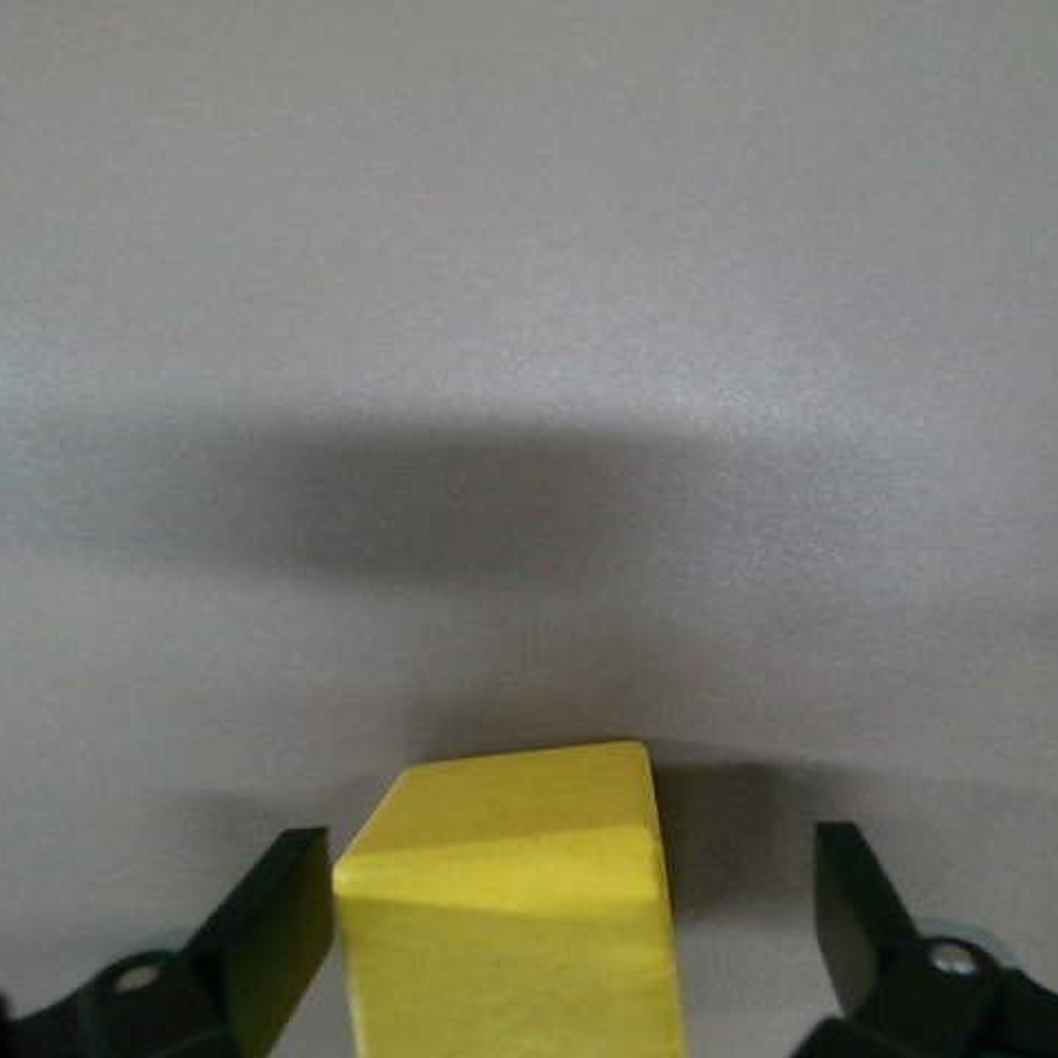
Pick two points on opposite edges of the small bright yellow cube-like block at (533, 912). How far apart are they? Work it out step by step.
True span ~ 5.0 cm
Edges: (342, 934), (666, 897)
Span in pixels = sqrt((666 - 342)**2 + (934 - 897)**2) = 326 px
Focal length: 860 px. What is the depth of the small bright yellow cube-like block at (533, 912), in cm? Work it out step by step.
Distance = focal length * true span / span in pixels = 860 * 5.0 / 326 = 13.2 cm
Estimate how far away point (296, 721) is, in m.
0.170
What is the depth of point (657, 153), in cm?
16.7
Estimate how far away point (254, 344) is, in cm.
16.6
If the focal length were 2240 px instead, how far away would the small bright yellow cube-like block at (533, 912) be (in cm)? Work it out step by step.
Distance = focal length * true span / span in pixels = 2240 * 5.0 / 326 = 34.4 cm
